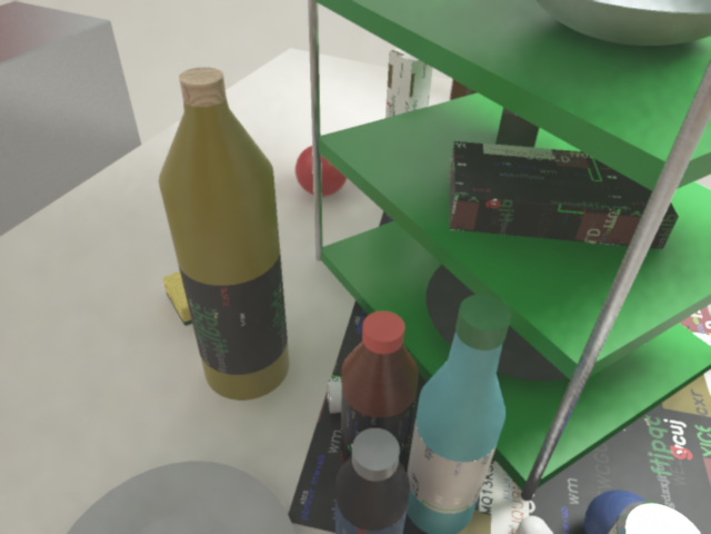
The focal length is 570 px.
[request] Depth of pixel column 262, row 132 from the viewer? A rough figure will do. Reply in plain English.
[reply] The estimated depth of pixel column 262, row 132 from the camera is 38 inches.
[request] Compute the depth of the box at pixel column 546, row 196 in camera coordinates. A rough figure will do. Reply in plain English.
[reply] The box at pixel column 546, row 196 has a depth from the camera of 19 inches.
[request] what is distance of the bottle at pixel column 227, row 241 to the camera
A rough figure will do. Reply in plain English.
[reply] Measured from the camera, the bottle at pixel column 227, row 241 is 17 inches away.
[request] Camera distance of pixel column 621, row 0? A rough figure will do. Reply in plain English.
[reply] Pixel column 621, row 0 lies at roughly 18 inches from the camera.
